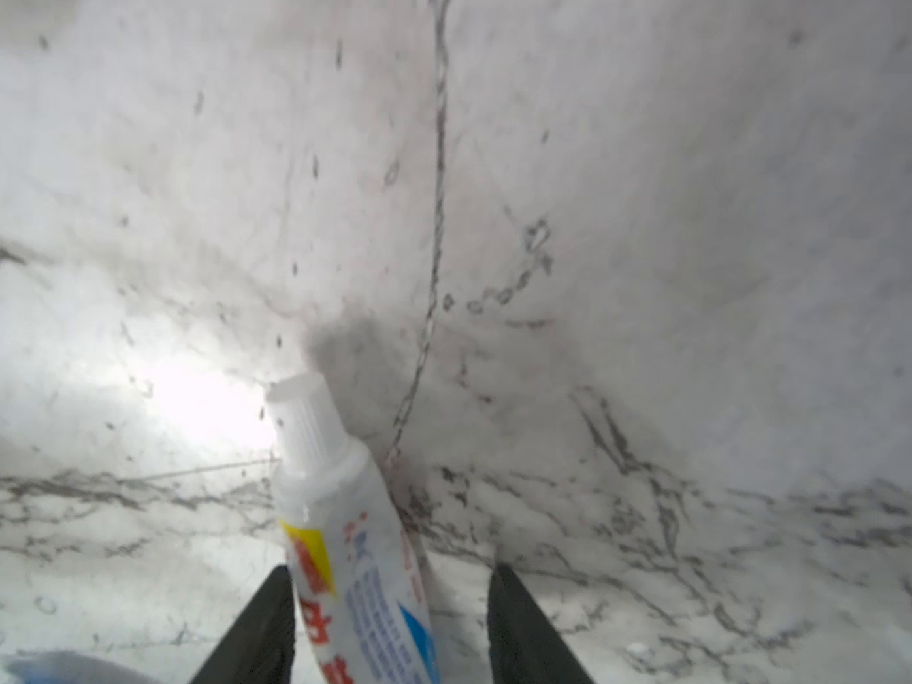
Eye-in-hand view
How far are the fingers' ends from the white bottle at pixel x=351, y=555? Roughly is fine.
Roughly 1 inch.
